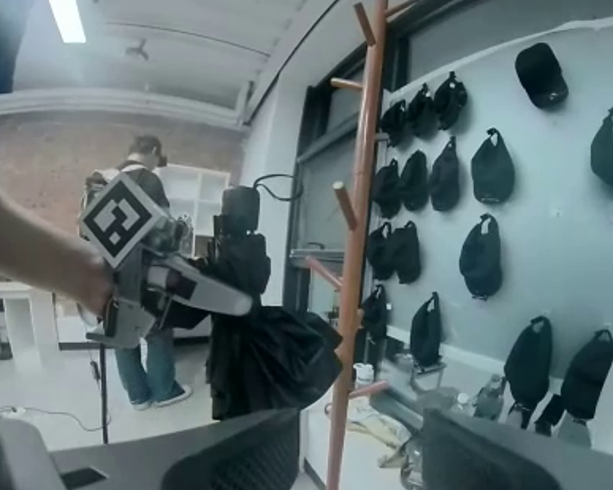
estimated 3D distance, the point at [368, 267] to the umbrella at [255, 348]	98.9cm
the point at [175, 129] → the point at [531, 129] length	322.0cm
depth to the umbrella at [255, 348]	23.9cm
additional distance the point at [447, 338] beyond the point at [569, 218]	30.6cm
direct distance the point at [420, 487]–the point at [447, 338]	53.0cm
